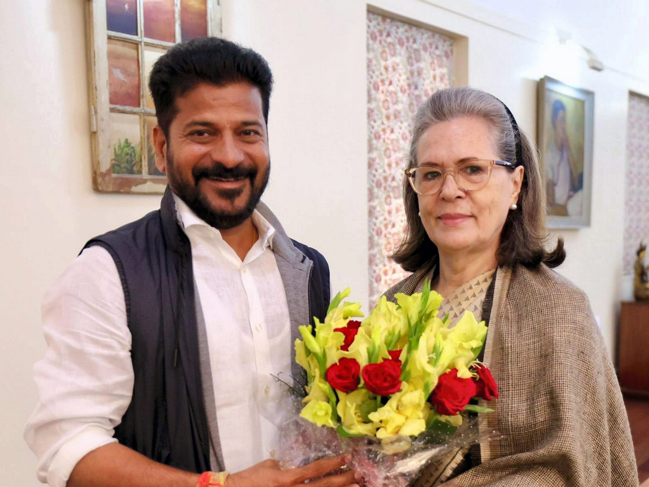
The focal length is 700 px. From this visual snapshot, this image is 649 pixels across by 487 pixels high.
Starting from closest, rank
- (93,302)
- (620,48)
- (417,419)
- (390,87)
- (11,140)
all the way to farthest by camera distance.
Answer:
(417,419) < (93,302) < (11,140) < (390,87) < (620,48)

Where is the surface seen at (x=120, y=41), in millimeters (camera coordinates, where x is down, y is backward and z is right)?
(-761, -2639, -770)

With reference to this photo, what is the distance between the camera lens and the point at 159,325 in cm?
148

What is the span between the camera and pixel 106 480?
4.42 feet

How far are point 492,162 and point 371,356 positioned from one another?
2.39 ft

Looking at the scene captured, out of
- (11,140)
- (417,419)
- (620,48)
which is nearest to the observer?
(417,419)

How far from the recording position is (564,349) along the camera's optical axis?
1477 millimetres

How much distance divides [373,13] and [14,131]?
7.37 ft

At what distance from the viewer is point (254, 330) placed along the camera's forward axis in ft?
5.28

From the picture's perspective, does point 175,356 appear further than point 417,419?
Yes

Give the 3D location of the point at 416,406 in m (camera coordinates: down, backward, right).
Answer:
(0.28, -1.18, 0.16)

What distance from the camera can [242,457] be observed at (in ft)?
5.09

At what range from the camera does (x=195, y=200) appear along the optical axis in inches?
62.4

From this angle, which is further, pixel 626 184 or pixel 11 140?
pixel 626 184

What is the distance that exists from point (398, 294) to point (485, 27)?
12.5 feet

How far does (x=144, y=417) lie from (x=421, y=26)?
11.3 feet

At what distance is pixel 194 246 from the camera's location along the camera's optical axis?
1618 mm

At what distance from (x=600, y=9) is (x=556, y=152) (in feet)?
5.94

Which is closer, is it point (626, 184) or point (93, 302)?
point (93, 302)

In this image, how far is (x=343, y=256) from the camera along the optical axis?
3690mm

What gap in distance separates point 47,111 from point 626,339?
556 centimetres

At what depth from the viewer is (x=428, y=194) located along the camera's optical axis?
1769 millimetres

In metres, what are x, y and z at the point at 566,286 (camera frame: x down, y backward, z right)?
(0.10, -1.62, 0.57)
